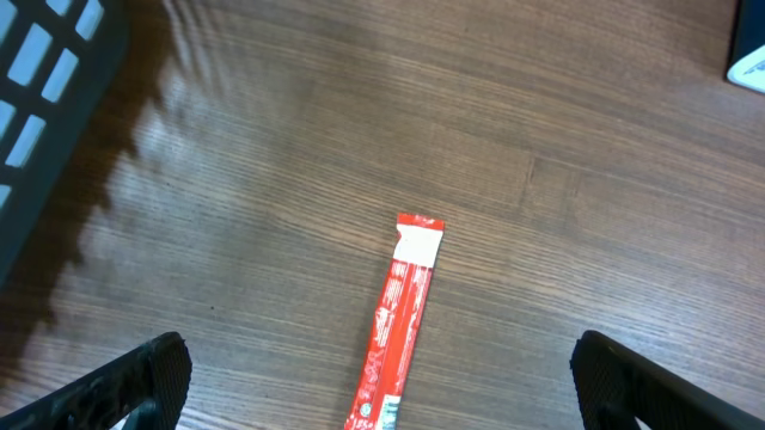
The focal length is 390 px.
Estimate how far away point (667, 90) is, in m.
0.298
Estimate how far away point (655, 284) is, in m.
0.283
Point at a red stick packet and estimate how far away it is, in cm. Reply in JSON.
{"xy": [373, 412], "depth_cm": 23.8}
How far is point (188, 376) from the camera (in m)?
0.096
